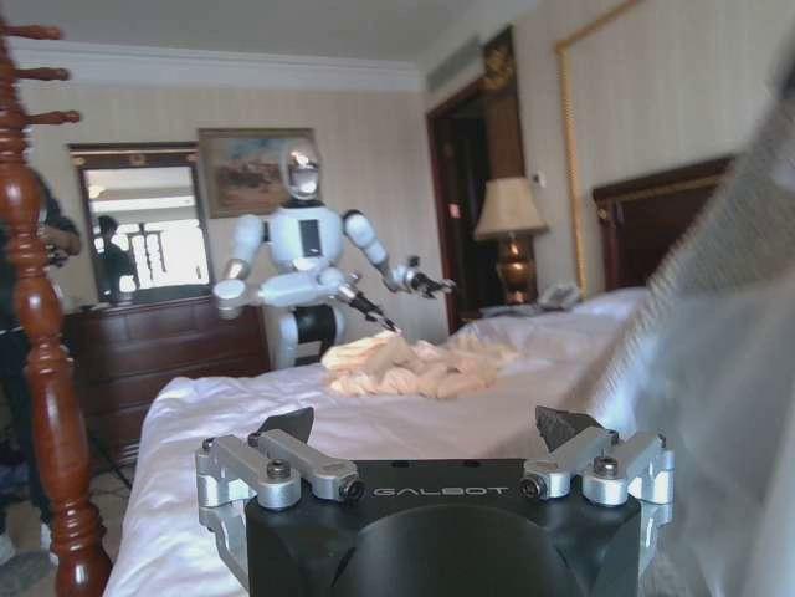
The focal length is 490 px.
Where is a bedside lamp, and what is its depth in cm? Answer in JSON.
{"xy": [512, 218], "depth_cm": 271.2}
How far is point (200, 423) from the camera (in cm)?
112.5
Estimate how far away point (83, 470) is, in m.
1.062
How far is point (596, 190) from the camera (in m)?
2.434
